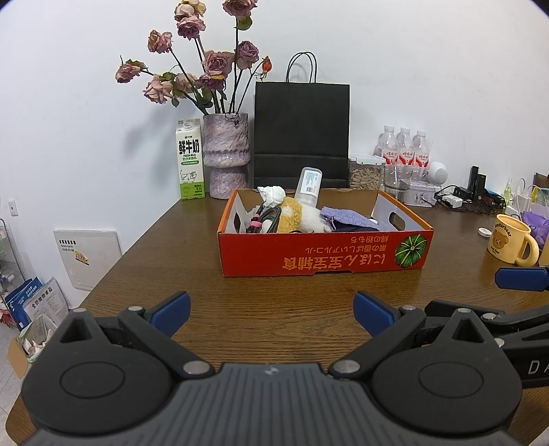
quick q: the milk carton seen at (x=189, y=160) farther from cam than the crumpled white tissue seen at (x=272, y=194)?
yep
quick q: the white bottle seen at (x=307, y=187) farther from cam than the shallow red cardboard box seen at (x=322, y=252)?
yep
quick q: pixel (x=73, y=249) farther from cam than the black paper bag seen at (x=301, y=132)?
yep
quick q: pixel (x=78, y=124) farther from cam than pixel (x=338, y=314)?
yep
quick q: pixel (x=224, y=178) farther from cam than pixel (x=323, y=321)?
yep
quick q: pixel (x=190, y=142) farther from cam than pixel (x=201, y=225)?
yep
